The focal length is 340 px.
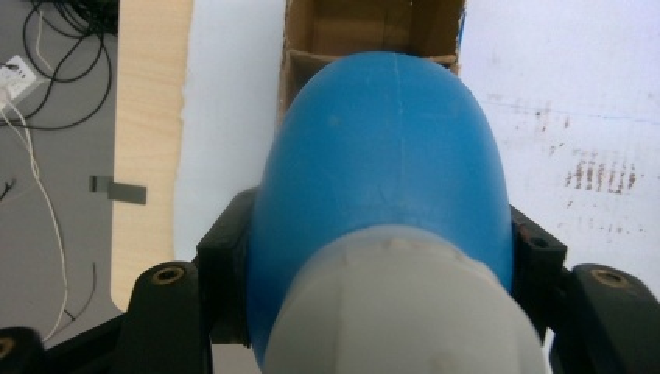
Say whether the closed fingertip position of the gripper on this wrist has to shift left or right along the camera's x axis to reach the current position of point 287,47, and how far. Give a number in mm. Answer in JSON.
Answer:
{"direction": "left", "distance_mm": 34}

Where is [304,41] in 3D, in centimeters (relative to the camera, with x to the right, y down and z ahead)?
(-2.1, -11.6, 26.7)

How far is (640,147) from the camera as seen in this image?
1.154 ft

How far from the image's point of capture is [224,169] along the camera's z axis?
0.372 metres

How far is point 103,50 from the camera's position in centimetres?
100.4

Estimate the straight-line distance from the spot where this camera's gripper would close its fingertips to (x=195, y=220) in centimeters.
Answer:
31.8

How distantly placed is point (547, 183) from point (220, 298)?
1.263 ft

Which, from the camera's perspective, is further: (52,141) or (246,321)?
(52,141)

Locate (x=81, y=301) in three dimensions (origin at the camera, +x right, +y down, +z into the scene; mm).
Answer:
(-839, 384, 1129)

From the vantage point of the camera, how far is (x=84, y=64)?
3.323 ft

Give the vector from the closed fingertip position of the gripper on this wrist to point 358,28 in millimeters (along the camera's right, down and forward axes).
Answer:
(19, -167, 225)

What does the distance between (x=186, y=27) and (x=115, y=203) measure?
0.219 metres

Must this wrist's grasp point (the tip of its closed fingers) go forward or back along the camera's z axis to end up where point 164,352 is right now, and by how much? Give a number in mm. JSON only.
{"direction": "back", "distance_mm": 63}

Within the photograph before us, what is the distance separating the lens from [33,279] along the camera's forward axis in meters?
1.128

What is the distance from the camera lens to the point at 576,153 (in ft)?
1.164

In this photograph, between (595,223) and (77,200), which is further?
(77,200)

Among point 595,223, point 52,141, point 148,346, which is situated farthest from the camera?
point 52,141

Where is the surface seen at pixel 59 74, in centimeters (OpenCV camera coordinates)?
(-82.3, -34.5, 101.9)

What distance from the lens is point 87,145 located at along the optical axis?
3.468 feet

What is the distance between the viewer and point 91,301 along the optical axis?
3.696ft

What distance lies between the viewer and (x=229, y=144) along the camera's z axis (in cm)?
36.8

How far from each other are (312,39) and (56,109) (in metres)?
1.096

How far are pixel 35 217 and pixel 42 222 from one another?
0.093 ft

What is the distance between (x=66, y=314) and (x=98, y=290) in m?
0.152

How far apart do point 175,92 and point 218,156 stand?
0.087 metres

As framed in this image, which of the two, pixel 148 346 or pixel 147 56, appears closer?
pixel 148 346

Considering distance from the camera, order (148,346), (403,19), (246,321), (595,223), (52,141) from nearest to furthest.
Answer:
(148,346), (246,321), (403,19), (595,223), (52,141)
